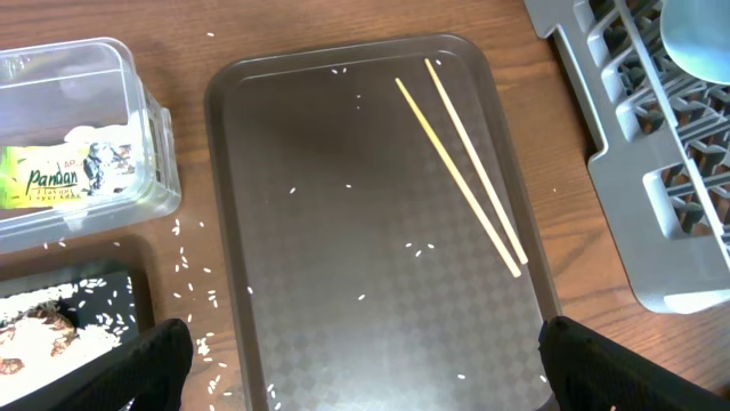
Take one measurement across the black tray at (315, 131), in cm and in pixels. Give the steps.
True span ≈ 30.9 cm
Edge pixels: (226, 257), (532, 214)
Span in pixels = √((532 − 226)² + (257 − 214)²) = 309 px
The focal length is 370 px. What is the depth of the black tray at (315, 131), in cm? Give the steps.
Distance = focal length × true span ÷ span in pixels = 370 × 30.9 ÷ 309 = 37.0 cm
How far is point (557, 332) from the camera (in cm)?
9.0
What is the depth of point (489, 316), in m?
0.360
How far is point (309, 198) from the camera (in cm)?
36.7
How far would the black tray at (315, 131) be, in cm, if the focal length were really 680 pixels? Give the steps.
Distance = focal length × true span ÷ span in pixels = 680 × 30.9 ÷ 309 = 68.0 cm
